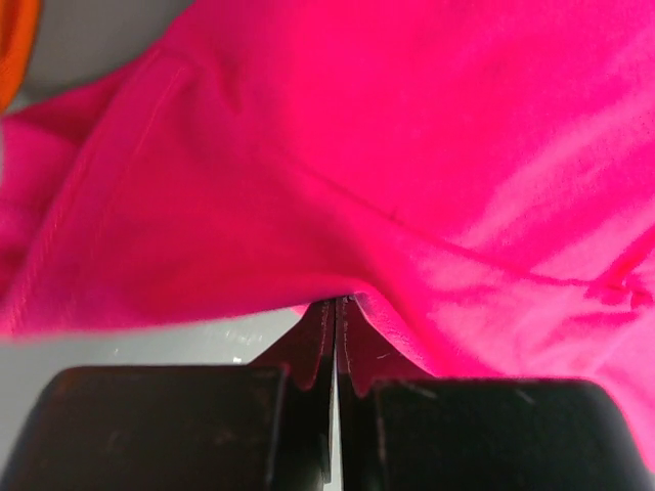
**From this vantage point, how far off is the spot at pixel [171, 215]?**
13.0 cm

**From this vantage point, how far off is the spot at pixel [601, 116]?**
13.3 cm

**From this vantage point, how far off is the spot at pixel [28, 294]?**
13.0 cm

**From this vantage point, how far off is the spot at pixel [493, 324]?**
17.3 cm

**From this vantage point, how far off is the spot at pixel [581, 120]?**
13.2 cm

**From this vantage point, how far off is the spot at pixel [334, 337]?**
9.8 cm

